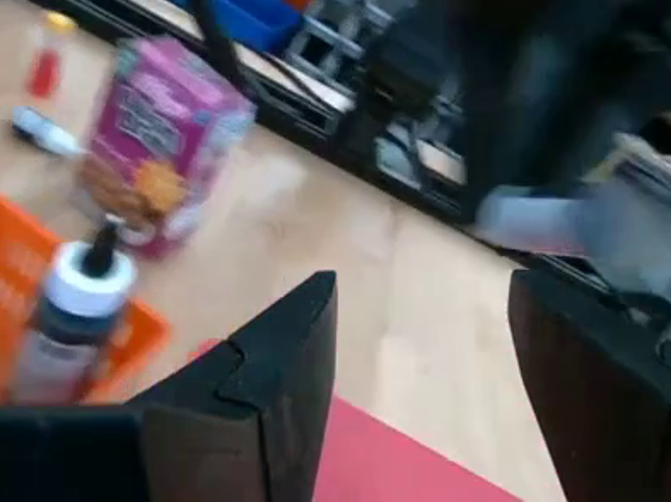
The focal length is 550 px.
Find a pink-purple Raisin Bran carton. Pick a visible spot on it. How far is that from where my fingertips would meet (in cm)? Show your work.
Where the fingertips would meet: at (423, 291), depth: about 10.9 cm
Pink-purple Raisin Bran carton: at (178, 115), depth: about 30.3 cm
Ahead = object depth - fingertip depth = 30.3 - 10.9 = 19.4 cm
Right of the fingertips: about -11.6 cm
Down from the fingertips: about -6.4 cm
Distance = sqrt(ahead^2 + right^2 + down^2) = sqrt(19.4^2 + (-11.6)^2 + (-6.4)^2) = 23.5 cm
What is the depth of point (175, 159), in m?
0.315
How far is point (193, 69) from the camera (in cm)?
32.4
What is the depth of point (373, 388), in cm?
37.5
